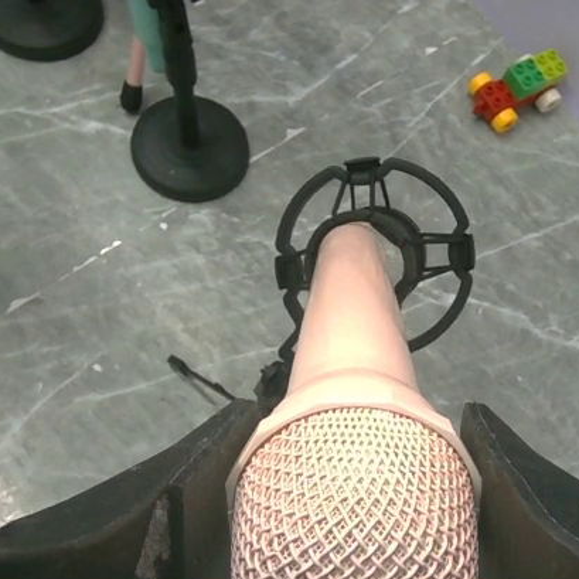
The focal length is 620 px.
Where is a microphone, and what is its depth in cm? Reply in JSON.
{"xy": [353, 484], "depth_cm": 9.7}
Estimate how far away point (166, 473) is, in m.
0.094
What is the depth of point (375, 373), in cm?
12.8
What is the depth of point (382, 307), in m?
0.185
